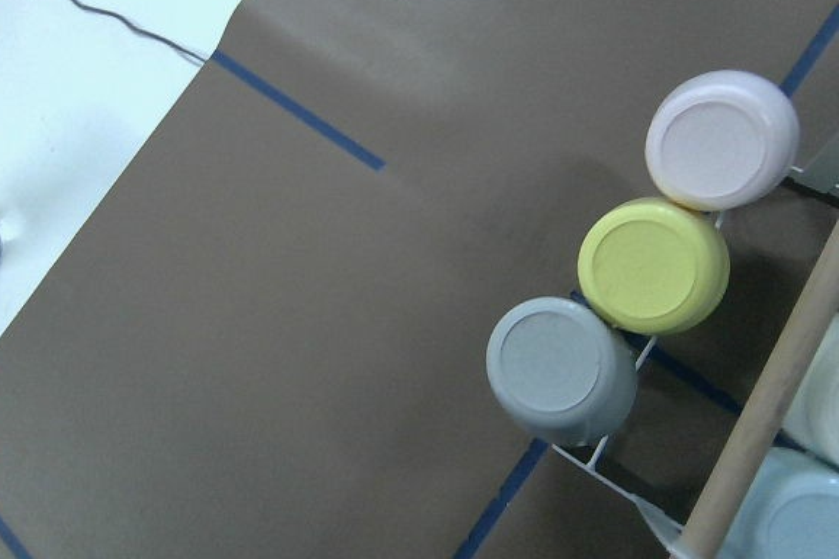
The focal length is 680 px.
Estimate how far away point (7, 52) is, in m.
0.80
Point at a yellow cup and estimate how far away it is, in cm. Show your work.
Position in the image: (653, 262)
Edges: (585, 237), (720, 297)
Span in the image = sqrt((720 - 585)^2 + (297 - 237)^2) = 148 px
True span: about 6.5 cm
Depth = focal length * true span / span in the image = 680 * 6.5 / 148 = 29.9 cm
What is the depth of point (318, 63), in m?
0.56
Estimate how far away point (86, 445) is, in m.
0.53
